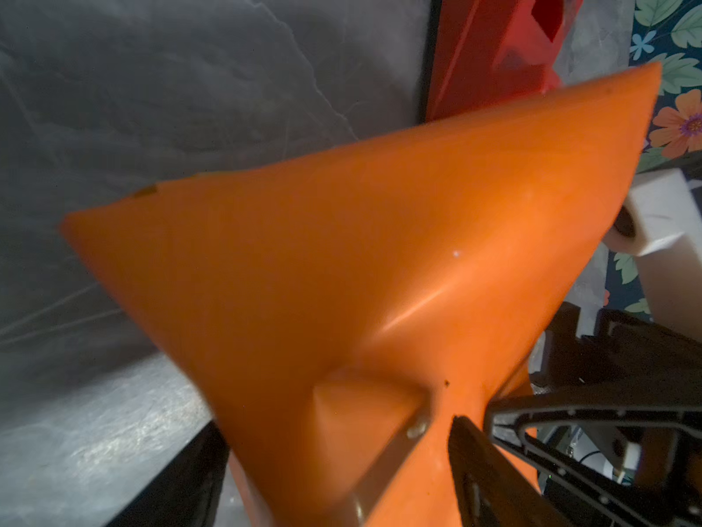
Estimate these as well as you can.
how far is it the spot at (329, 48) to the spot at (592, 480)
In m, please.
0.203 meters
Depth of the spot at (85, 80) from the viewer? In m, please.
0.094 meters
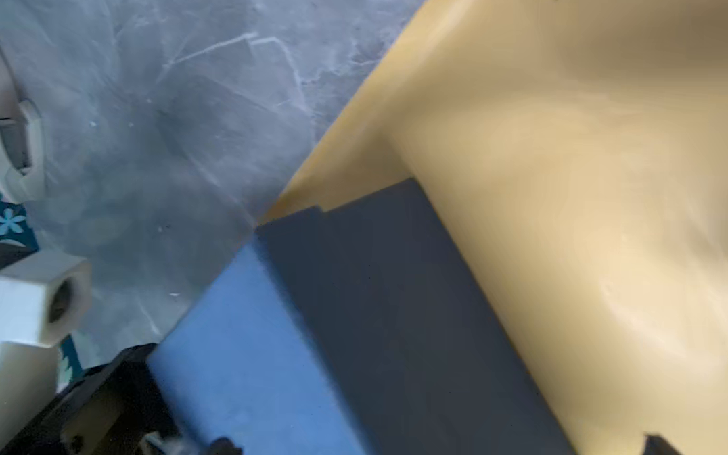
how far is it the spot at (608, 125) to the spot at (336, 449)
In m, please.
0.120 meters
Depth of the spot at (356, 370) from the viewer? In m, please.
0.139 meters
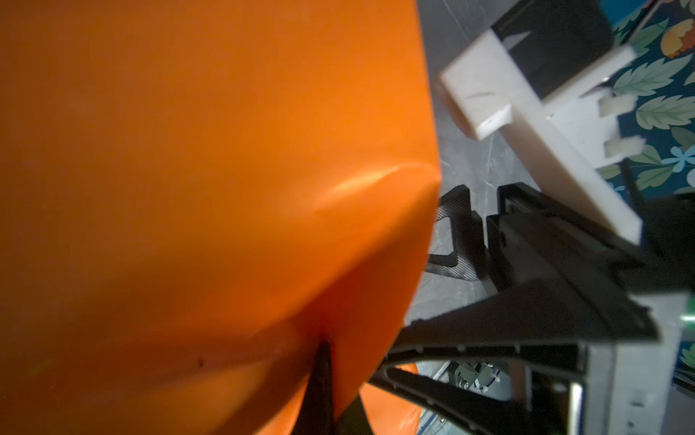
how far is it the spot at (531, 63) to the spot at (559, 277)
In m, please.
0.067 meters
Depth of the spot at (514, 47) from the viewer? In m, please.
0.083 meters
